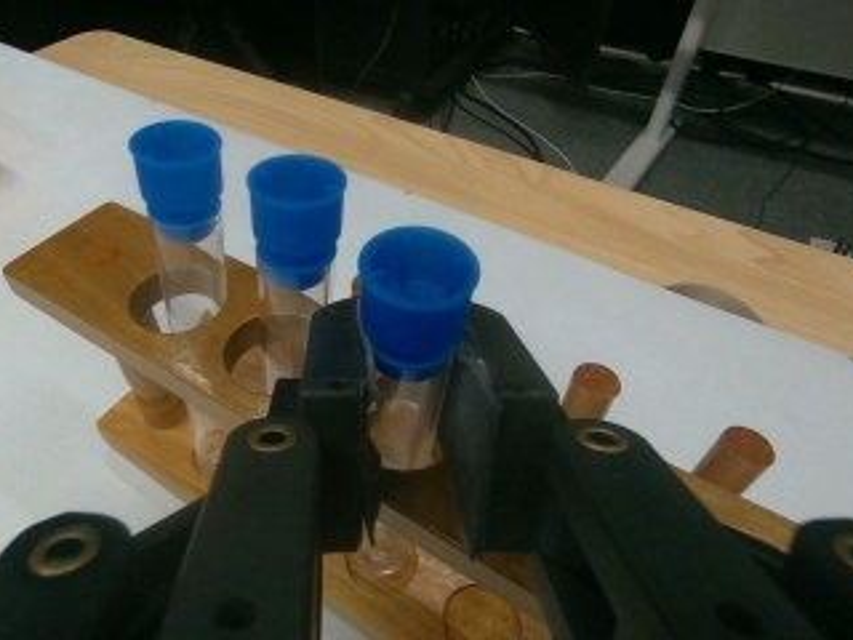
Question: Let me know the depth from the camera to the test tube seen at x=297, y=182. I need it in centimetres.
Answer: The depth is 9.7 cm.

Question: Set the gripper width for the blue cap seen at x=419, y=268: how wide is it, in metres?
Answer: 0.013 m wide.

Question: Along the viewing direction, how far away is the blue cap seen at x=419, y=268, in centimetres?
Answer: Maybe 7.0 cm.

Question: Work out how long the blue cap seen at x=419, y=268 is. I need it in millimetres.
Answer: Around 19 mm, longest side.

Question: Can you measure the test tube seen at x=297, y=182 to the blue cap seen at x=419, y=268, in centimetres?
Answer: About 3.6 cm, straight-line.

